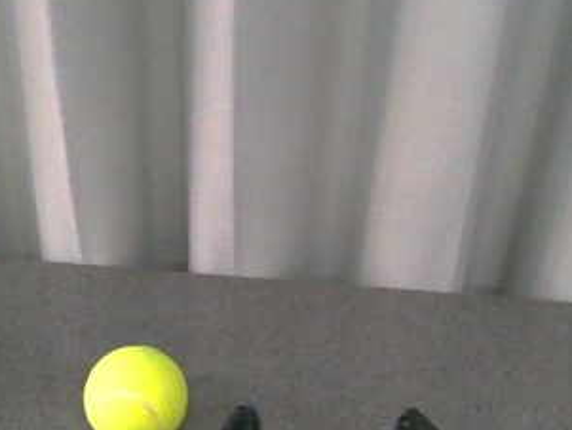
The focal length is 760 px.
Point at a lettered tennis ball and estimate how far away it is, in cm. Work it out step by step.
Position in the image: (137, 396)
Opposite edges: (84, 398), (187, 398)
Apparent size = 187 - 84 = 103 px
Actual size ≈ 6.6 cm
Depth = focal length · actual size / apparent size = 760 · 6.6 / 103 = 48.7 cm
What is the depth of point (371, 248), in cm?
69.2
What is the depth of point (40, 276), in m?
0.685
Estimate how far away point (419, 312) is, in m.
0.660
